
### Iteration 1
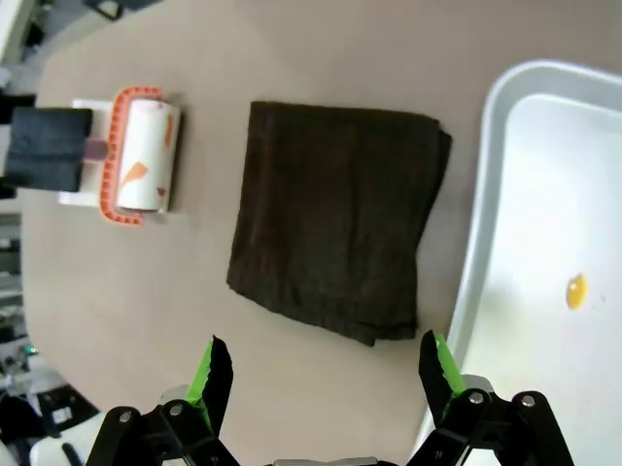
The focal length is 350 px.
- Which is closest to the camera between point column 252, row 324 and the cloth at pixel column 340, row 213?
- The cloth at pixel column 340, row 213 is closest.
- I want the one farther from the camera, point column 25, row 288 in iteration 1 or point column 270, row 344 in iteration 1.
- Point column 25, row 288 in iteration 1 is the farther one.
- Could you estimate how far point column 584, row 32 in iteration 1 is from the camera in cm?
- Looks like 17.2 cm.

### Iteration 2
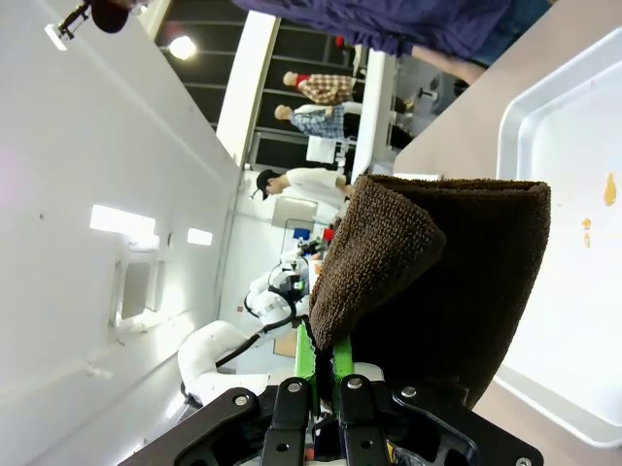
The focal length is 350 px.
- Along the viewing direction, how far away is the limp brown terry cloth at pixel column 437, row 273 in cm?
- Approximately 12.7 cm.
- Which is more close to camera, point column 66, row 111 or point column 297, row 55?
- The nearer one is point column 66, row 111.
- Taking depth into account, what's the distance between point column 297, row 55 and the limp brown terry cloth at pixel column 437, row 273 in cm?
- They're about 673.2 cm apart.

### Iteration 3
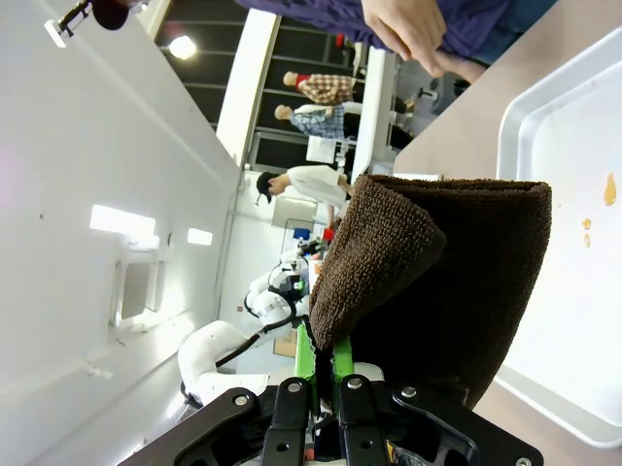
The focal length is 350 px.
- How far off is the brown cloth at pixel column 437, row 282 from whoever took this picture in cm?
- About 12.9 cm.
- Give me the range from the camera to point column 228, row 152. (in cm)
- I'd estimate 526.3 cm.

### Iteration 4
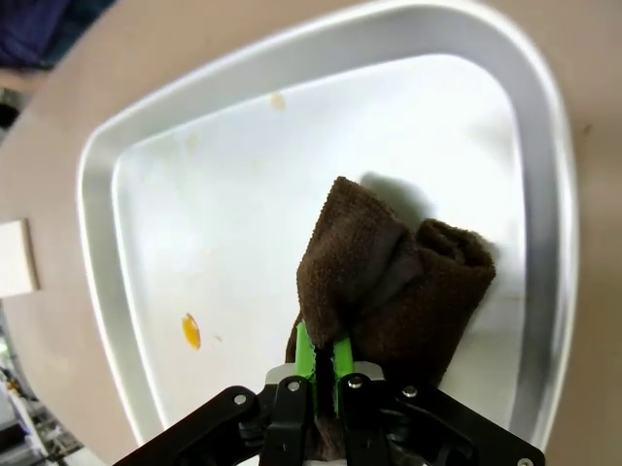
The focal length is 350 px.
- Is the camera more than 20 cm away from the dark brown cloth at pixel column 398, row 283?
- Nope.
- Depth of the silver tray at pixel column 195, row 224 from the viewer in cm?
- Approximately 19.9 cm.
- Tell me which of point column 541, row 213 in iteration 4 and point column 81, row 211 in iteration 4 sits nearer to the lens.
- I'd say point column 541, row 213 in iteration 4.
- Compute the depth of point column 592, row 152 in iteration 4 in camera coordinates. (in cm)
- Its depth is about 9.7 cm.
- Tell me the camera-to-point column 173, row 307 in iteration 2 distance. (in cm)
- The camera is 389.7 cm from point column 173, row 307 in iteration 2.
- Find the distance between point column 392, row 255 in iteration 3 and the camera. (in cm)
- About 11.4 cm.
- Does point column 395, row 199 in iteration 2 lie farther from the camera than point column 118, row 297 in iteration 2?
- Nope.
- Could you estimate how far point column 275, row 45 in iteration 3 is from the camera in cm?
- Its depth is about 588.4 cm.
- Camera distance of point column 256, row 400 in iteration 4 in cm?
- Estimated at 9.1 cm.
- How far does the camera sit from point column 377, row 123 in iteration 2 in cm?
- I'd estimate 183.1 cm.
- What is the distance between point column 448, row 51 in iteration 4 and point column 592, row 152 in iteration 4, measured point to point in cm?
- Looks like 6.6 cm.
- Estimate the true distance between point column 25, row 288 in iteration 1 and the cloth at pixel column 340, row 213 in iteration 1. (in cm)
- About 66.2 cm apart.
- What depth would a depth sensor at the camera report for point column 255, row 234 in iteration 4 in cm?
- Around 17.8 cm.
